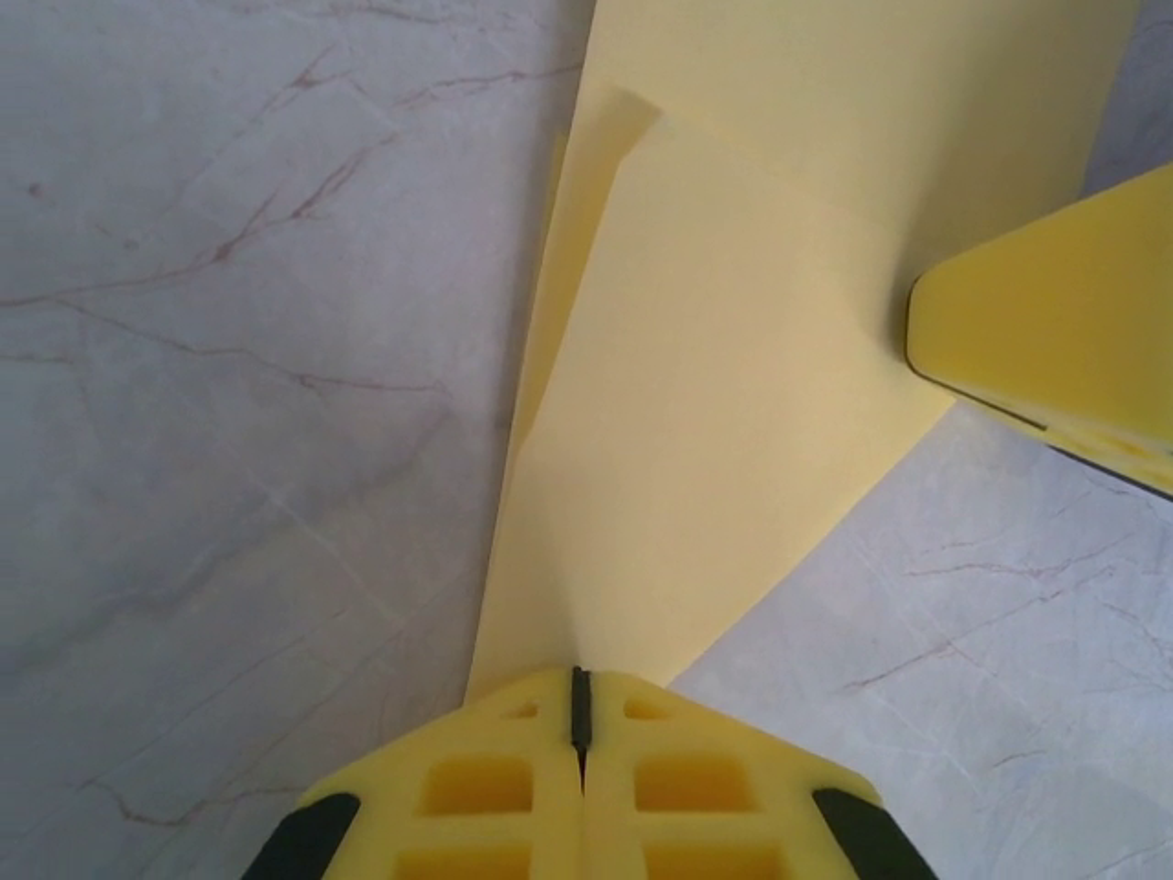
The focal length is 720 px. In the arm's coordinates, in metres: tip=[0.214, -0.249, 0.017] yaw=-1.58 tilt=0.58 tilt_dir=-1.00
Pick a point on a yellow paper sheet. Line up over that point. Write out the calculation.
Yellow paper sheet: pixel (776, 156)
Going straight down, the gripper lands at: (570, 704)
Error right in the picture ≈ 0.030 m
Error up in the picture ≈ 0.071 m
Picture right, in the arm's axes = (cos(yaw), sin(yaw)) = (cos(-1.58), sin(-1.58)) = (-0.009, -1.000)
Picture up, in the arm's axes = (-sin(yaw), cos(yaw)) = (1.000, -0.009)
Move = error right × picture right + error up × picture up = 0.030 × (-0.009, -1.000) + 0.071 × (1.000, -0.009) = (0.071, -0.031) m
Target = tip + move = (0.214, -0.249) + (0.071, -0.031) = (0.285, -0.280) m
Length of the move = √(0.071² + (-0.031)²) = 0.077 m
Lined up already (within 0.02 m)? 0.077 ≥ 0.02, so no
